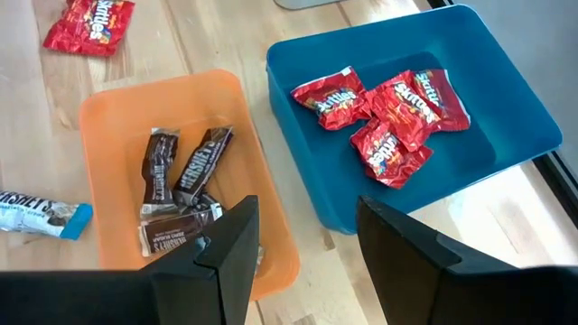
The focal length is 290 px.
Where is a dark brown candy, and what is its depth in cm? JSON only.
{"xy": [159, 206], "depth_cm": 25.8}
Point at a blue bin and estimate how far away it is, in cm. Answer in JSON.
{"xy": [440, 37], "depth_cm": 36.2}
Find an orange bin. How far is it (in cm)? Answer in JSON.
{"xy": [195, 103], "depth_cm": 27.9}
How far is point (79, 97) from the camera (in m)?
0.294
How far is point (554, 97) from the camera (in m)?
1.556
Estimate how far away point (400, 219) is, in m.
0.083
